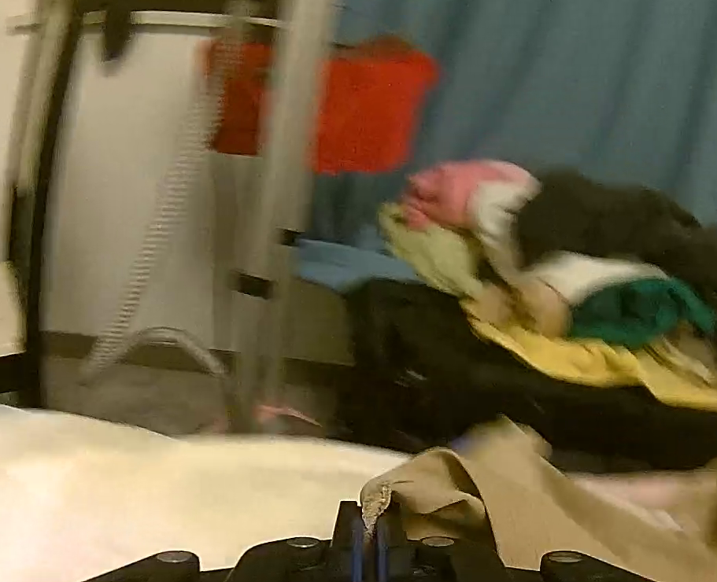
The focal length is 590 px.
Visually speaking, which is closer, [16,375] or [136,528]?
[136,528]

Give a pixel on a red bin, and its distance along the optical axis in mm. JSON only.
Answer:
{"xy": [364, 102], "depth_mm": 817}

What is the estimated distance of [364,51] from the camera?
0.80 metres

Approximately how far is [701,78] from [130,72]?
1252mm

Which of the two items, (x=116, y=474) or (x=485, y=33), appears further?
(x=485, y=33)

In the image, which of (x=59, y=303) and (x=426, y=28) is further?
(x=59, y=303)

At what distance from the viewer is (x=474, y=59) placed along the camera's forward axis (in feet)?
3.68

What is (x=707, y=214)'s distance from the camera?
120.2 cm

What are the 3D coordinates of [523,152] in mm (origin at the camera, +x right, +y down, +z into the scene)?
(347, -301, 1204)

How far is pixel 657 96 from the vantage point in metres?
1.14

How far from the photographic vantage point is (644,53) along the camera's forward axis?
110.8 cm

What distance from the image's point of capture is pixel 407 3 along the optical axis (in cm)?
105.0

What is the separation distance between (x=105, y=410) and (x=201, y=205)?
486 mm

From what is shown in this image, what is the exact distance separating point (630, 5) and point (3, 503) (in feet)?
4.38

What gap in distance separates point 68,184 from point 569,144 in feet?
3.65

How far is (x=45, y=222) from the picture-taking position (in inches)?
27.67

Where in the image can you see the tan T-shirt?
[640,535]

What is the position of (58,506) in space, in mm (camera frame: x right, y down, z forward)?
(-122, 82, 204)

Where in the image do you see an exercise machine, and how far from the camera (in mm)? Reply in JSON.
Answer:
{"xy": [254, 63], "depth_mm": 713}

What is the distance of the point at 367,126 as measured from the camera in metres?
0.83
